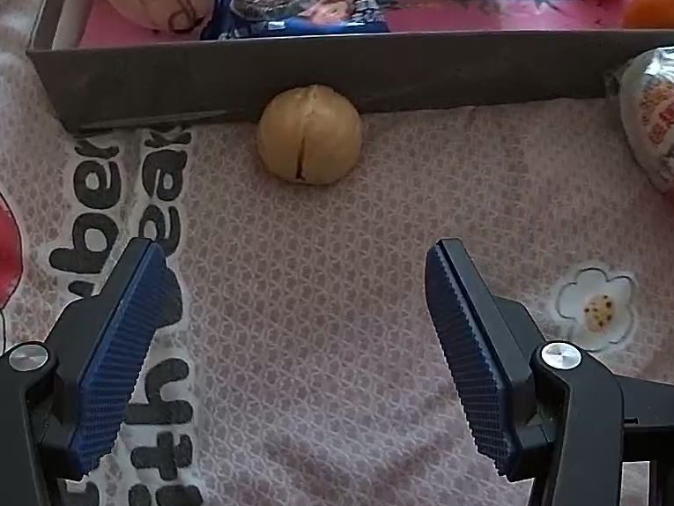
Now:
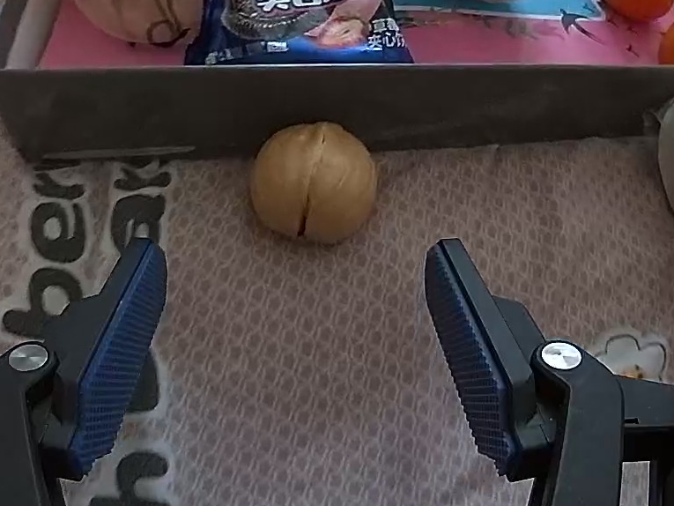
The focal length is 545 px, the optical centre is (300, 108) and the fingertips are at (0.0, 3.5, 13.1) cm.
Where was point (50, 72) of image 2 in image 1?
[89, 50]
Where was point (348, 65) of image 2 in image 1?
[334, 36]
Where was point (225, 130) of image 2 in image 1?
[235, 97]
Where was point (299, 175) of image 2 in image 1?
[296, 128]
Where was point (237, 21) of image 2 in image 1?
[243, 7]
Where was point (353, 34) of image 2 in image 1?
[339, 13]
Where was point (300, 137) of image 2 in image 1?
[296, 97]
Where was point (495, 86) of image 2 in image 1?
[463, 52]
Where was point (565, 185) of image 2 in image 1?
[531, 137]
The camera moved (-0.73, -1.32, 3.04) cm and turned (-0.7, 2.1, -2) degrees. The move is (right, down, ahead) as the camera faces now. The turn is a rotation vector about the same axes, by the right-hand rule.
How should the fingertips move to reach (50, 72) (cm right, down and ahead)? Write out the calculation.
In image 1: (89, 50)
Lens distortion: too large to triangulate
Depth by eye ≈ 12.8 cm
Right of the camera ≈ -6.4 cm
Down from the camera ≈ -0.9 cm
From the fingertips = (right, down, depth) - fingertips = (-6.4, -0.9, 12.8) - (0.0, 3.5, 13.1) = (-6.4, -4.4, -0.3) cm
Between the fingers? no
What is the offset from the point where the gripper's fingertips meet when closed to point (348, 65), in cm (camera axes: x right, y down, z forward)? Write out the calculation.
In image 1: (334, 36)
Lens distortion: small
Without the rotation = (334, 36) rotated by (0.7, -2.1, 2) degrees = (317, 30)
Shift in y = 30 - 65 = -35 px
Pixels from centre = 30 - 108 = -78 px
Depth = (focal length × move down - pixels from centre × move ahead) / shift = (545 × (-1.32) - (-78) × 3.04) / (-35) = (-719.4 - (-237.12)) / (-35) = -482.28 / (-35) = 13.8 cm
Right of the camera = (x - centre x) × depth / focal length = (348 - 300) × 13.8 / 545 = 1.2 cm
Down from the camera = (y - centre y) × depth / focal length = (65 - 108) × 13.8 / 545 = -1.1 cm
From the fingertips = (right, down, depth) - fingertips = (1.2, -1.1, 13.8) - (0.0, 3.5, 13.1) = (1.2, -4.6, 0.7) cm
Between the fingers? no
